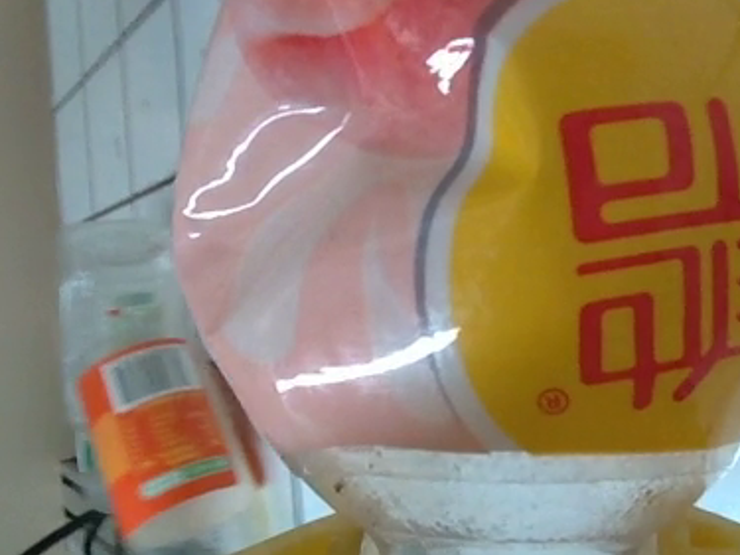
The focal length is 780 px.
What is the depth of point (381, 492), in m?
0.07
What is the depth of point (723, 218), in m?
0.07
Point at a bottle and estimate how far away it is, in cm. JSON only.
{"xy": [141, 388], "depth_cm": 33.5}
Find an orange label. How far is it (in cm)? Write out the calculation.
Position in the image: (158, 437)
Edge pixels: (130, 349), (178, 504)
Span in the image = sqrt((178 - 130)^2 + (504 - 349)^2) = 162 px
Physical span: about 7.2 cm
Depth = focal length * physical span / span in the image = 780 * 7.2 / 162 = 34.7 cm
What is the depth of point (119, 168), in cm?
50.2
